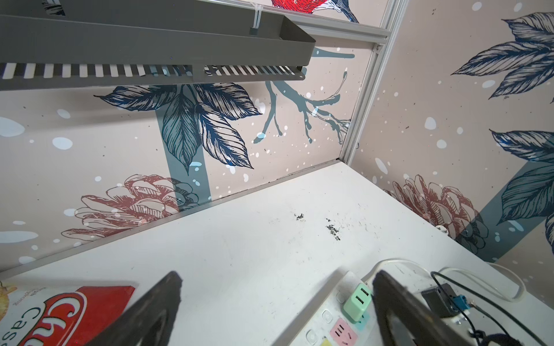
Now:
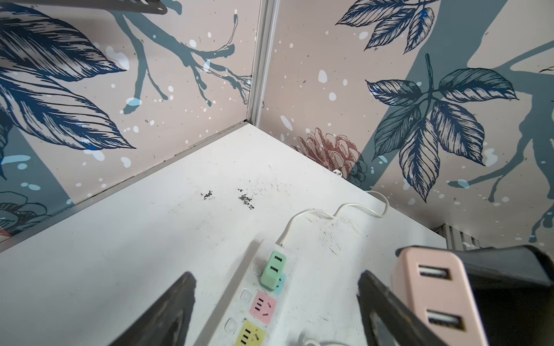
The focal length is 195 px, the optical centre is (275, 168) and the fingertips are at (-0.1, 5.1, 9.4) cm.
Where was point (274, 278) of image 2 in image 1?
[359, 311]
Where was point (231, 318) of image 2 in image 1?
[312, 329]
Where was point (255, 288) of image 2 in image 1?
[337, 314]
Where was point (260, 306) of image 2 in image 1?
[340, 333]
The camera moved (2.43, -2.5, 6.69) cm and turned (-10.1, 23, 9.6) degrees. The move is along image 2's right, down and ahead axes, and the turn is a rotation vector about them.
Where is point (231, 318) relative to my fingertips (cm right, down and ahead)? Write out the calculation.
Same point in image 1: (312, 329)
Lens distortion: small
Without the rotation = (312, 329) rotated by (10.1, -23, -9.6) degrees = (254, 275)
Shift in y = 275 - 318 = -43 px
Pixels from centre = 275 - 168 = 107 px
Depth = (focal length · move down - pixels from centre · move ahead) / shift = (195 · (-2.5) - 107 · 6.69) / (-43) = (-487.5 - 715.83) / (-43) = -1203.33 / (-43) = 28.0 cm
Right of the camera ≈ -6.4 cm
Down from the camera ≈ 20.2 cm
From the fingertips = (right, down, depth) - fingertips = (-6.4, 20.2, 28.0) - (-0.1, 5.1, 9.4) = (-6.3, 15.1, 18.6) cm
Would the fingertips close on that exact spot? no
